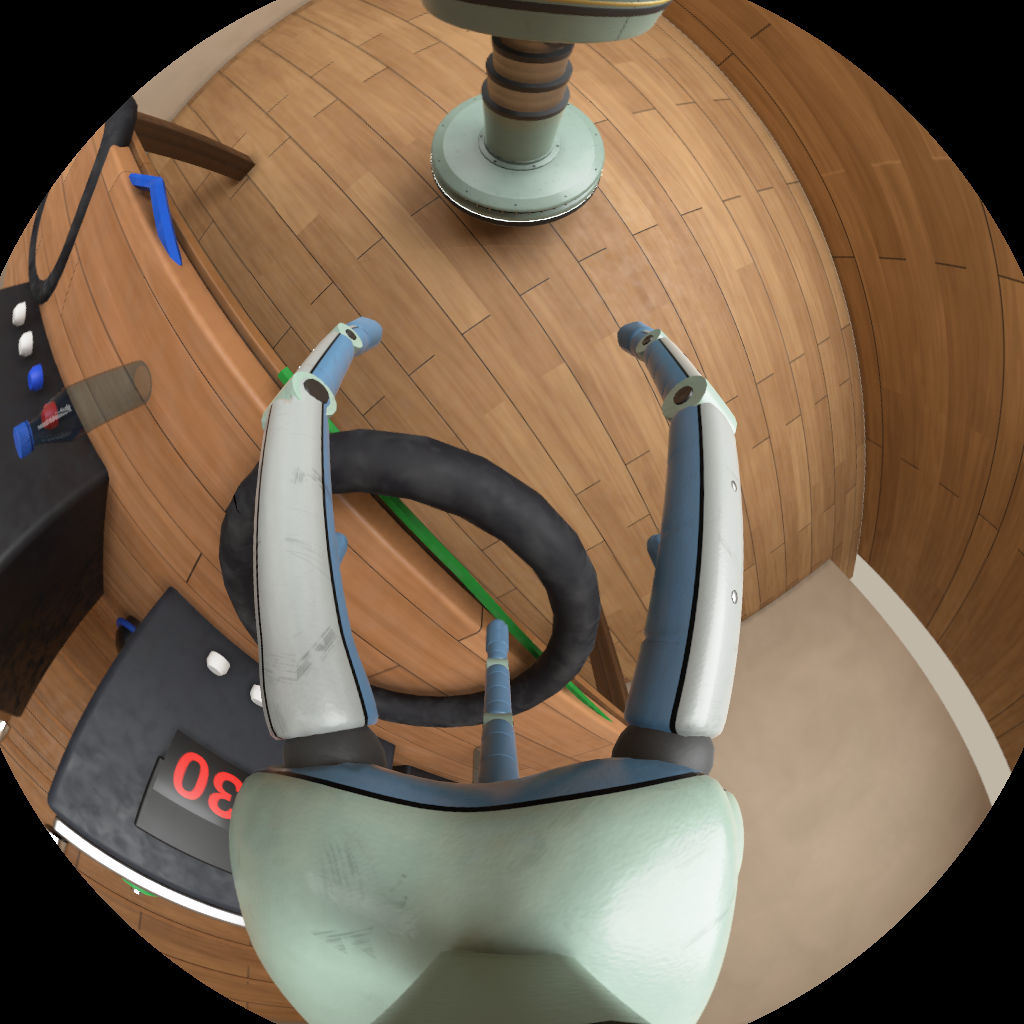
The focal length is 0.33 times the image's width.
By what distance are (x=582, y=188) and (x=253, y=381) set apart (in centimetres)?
82.3

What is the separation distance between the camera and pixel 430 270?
0.845 metres

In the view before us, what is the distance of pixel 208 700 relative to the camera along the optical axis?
349mm

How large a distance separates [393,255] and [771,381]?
1.464 metres

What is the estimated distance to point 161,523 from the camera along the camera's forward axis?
0.323m

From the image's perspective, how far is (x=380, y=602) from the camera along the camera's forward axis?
39.3cm

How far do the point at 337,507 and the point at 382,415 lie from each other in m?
0.863

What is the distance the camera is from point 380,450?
0.811 ft

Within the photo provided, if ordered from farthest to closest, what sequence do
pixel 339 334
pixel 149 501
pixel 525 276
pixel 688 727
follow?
pixel 525 276, pixel 149 501, pixel 339 334, pixel 688 727

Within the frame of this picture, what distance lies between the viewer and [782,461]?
3.949 ft

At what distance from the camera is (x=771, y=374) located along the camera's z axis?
3.309ft

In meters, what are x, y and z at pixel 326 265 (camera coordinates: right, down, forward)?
(-0.610, -0.811, 0.793)

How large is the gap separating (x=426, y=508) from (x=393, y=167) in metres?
1.259

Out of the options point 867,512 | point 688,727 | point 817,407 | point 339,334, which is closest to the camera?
point 688,727

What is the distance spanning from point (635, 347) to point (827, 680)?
7.117 ft

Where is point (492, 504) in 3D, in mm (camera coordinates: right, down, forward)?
(-15, -6, 267)

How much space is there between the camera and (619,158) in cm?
63.2

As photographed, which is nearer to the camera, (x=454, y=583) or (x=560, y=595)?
(x=560, y=595)

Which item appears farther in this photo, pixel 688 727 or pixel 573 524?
pixel 573 524

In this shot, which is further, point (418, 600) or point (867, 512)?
point (867, 512)

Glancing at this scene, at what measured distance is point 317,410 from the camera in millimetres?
61

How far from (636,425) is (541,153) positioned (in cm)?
91.8

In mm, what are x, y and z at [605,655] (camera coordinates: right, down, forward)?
(357, 549, 1187)
